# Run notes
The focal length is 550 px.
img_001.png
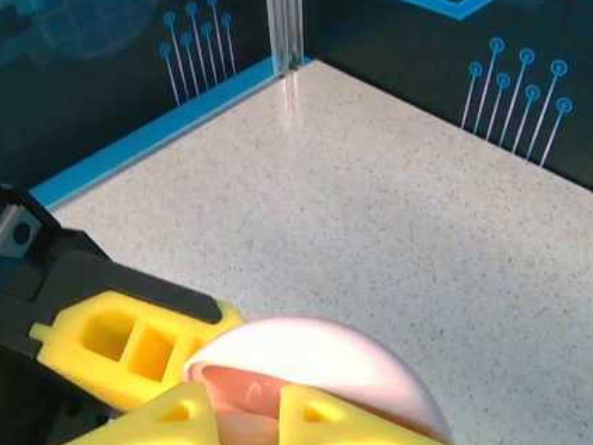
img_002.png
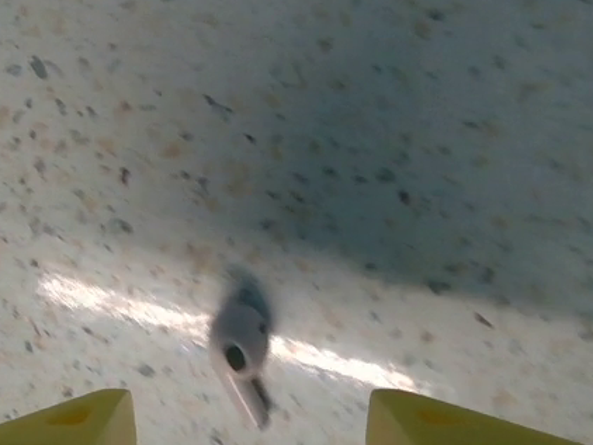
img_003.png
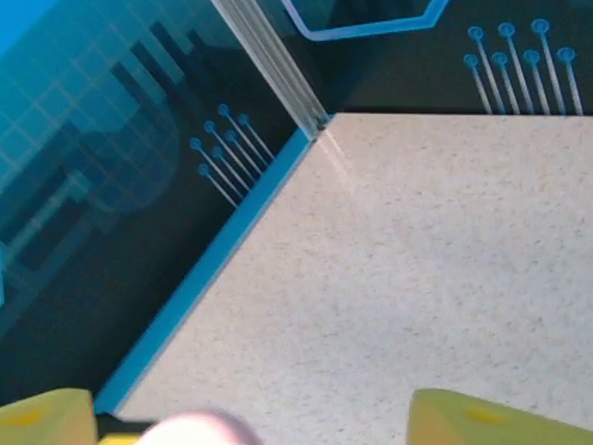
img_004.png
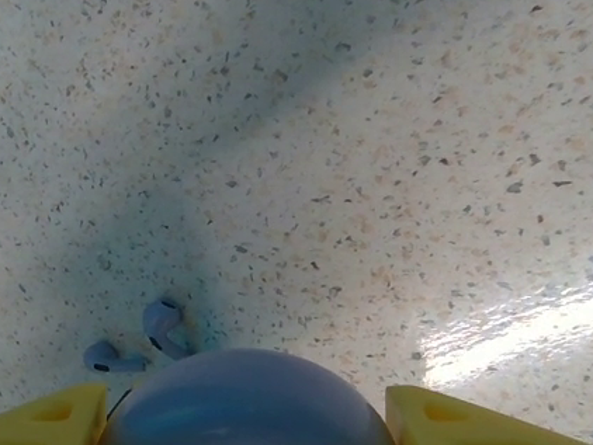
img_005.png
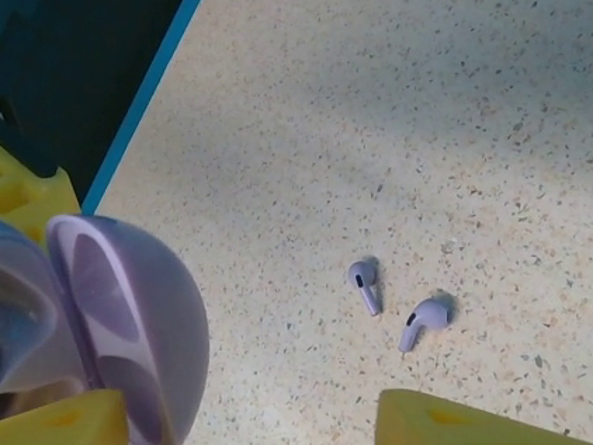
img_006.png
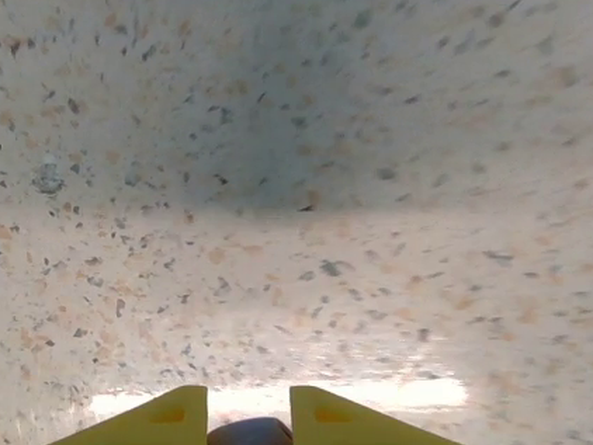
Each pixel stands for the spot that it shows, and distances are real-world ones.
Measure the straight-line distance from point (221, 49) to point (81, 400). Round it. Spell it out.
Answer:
Four inches.
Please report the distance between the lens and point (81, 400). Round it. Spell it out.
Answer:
Six inches.
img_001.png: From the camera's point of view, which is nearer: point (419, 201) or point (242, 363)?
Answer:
Point (242, 363).
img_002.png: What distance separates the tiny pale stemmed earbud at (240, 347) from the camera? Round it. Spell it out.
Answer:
Four inches.
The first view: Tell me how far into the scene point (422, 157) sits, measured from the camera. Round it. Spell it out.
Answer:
Twenty-eight inches.
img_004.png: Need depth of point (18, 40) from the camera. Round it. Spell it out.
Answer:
Eight inches.
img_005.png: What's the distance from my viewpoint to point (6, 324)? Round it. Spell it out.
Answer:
Three inches.
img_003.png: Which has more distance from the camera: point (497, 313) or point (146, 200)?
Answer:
Point (146, 200).
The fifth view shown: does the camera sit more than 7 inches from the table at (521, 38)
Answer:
Yep.
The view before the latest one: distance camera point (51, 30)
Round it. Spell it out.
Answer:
Twenty-five inches.
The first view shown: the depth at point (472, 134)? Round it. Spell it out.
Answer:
Twenty-nine inches.
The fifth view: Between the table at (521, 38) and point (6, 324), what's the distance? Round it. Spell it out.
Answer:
Twelve inches.
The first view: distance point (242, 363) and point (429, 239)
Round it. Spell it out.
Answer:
Twenty-two inches.
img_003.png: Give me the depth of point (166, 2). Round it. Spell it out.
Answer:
Thirty inches.
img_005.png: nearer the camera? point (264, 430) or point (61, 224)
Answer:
Point (61, 224).
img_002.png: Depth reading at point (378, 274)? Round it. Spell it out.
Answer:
Five inches.
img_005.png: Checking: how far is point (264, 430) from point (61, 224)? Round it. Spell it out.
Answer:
Eleven inches.
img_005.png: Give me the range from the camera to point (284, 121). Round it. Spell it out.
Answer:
Seventeen inches.
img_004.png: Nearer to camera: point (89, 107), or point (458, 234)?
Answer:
Point (458, 234).
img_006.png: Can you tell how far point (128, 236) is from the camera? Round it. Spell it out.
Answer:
Five inches.
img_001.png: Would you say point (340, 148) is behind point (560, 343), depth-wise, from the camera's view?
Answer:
Yep.
